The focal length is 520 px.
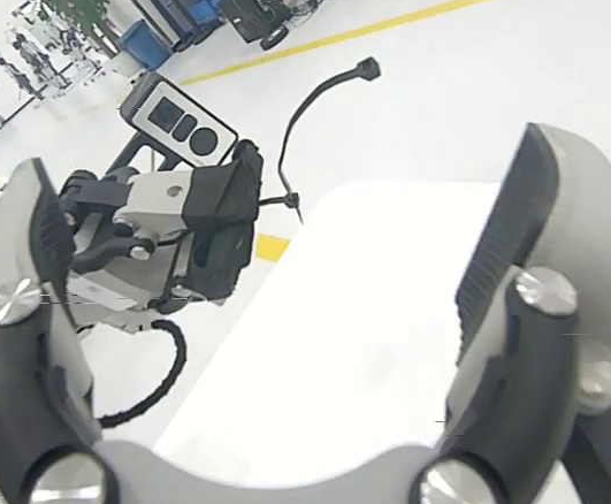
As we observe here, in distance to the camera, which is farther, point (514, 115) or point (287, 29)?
point (287, 29)

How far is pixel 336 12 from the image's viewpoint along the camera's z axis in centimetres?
328.3

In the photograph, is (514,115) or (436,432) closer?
(436,432)

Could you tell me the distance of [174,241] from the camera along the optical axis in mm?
187

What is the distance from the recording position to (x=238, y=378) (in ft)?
1.835

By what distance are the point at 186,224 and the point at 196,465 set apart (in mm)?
399

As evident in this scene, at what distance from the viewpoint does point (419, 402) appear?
1.417 ft

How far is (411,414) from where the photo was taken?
16.90 inches

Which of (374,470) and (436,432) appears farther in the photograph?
(436,432)

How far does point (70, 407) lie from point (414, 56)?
8.099 feet

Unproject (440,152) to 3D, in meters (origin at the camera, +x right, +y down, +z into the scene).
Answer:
(0.461, -0.361, 1.780)

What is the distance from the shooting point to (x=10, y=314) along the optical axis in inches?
3.20

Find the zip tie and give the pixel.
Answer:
(306,107)

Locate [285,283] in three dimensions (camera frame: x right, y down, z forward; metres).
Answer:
(-0.026, 0.029, 0.619)

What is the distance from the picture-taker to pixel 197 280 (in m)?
0.182

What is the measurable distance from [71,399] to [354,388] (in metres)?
0.412

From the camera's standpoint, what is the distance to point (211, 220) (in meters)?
0.172

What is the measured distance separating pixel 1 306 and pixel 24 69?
6.907m
